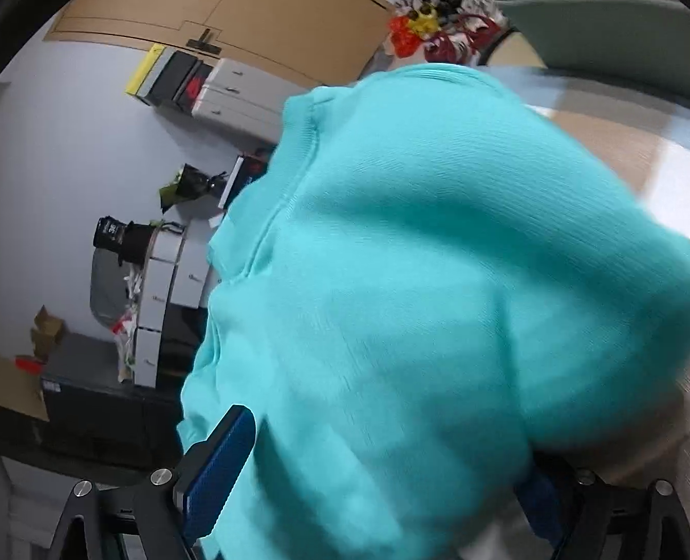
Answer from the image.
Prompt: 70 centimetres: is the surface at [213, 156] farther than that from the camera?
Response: yep

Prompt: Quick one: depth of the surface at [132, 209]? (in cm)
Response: I'd estimate 147.9 centimetres.

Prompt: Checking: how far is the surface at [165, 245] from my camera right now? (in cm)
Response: Roughly 127.7 centimetres.

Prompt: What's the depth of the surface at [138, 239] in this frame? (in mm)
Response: 1250 millimetres from the camera.

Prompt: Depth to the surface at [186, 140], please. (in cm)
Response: I'd say 144.3 centimetres.

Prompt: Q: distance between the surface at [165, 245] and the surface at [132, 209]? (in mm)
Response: Around 512 millimetres, point to point.

